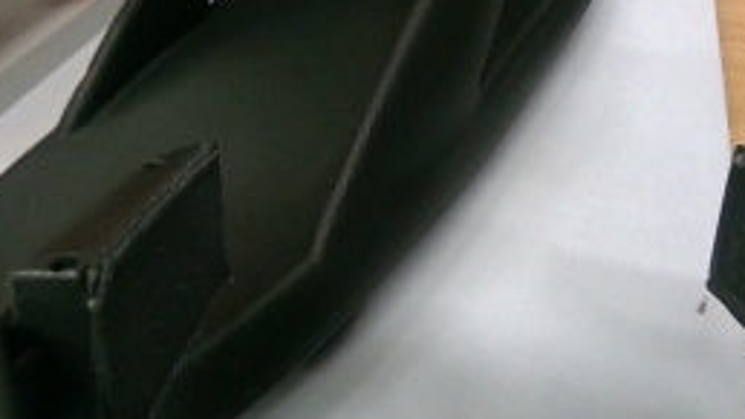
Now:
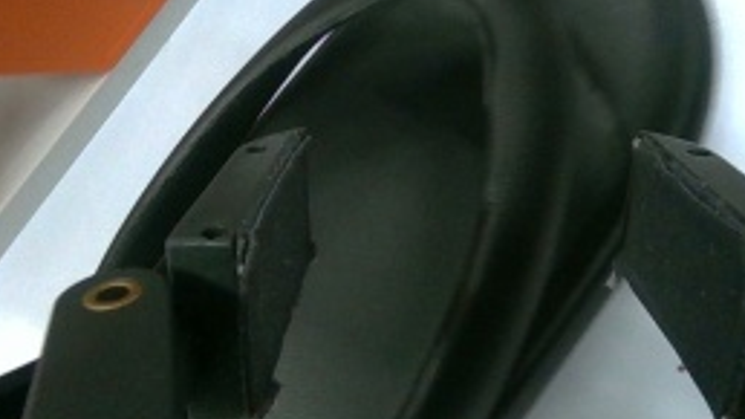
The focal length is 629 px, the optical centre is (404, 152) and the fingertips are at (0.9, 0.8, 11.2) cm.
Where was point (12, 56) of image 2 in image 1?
out of view
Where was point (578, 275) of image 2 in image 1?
[525, 16]
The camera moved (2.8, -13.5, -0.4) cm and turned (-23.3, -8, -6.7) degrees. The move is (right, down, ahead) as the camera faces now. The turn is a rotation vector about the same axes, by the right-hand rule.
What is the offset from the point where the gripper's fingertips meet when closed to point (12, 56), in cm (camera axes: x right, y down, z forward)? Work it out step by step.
Match in image 1: out of view, so can't triangulate
Estimated depth ≈ 17.3 cm
Right of the camera = (x − centre x) × depth ÷ focal length = (12 − 404) × 17.3 ÷ 629 = -10.8 cm
Down from the camera = (y − centre y) × depth ÷ focal length = (56 − 152) × 17.3 ÷ 629 = -2.6 cm
From the fingertips = (right, down, depth) − fingertips = (-10.8, -2.6, 17.3) − (0.9, 0.8, 11.2) = (-11.7, -3.4, 6.1) cm
Between the fingers? no
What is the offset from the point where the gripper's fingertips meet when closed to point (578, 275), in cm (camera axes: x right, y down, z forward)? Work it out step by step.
Match in image 1: (525, 16)
Lens distortion: small
Corrected for the turn = (525, 16) rotated by (23.3, 8, 6.7) degrees = (692, -284)
Parallax in y = -284 − 275 = -559 px
Pixels from centre = -284 − 152 = -436 px
Depth = (focal length × move down − pixels from centre × move ahead) ÷ parallax = (629 × (-13.5) − (-436) × (-0.4)) ÷ (-559) = (-8491.5 − 174.4) ÷ (-559) = -8665.9 ÷ (-559) = 15.5 cm
Right of the camera = (x − centre x) × depth ÷ focal length = (578 − 404) × 15.5 ÷ 629 = 4.3 cm
Down from the camera = (y − centre y) × depth ÷ focal length = (275 − 152) × 15.5 ÷ 629 = 3.0 cm
From the fingertips = (right, down, depth) − fingertips = (4.3, 3.0, 15.5) − (0.9, 0.8, 11.2) = (3.4, 2.2, 4.3) cm
Between the fingers? no
